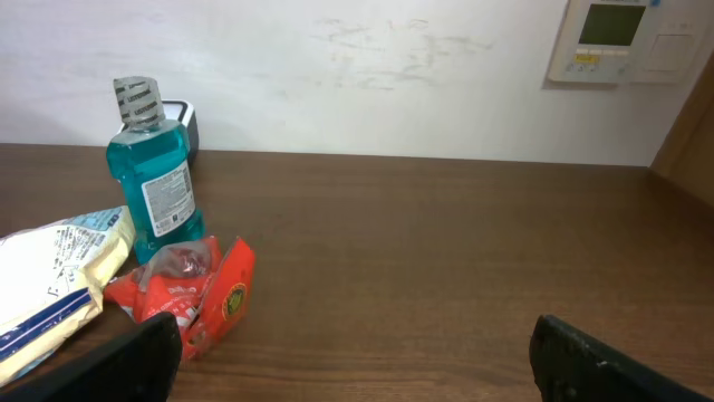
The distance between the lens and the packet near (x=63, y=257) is 28.2 cm.
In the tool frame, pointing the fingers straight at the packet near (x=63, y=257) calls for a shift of 23.0 cm to the left and 8.7 cm down.
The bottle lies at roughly 29.9 cm from the camera.
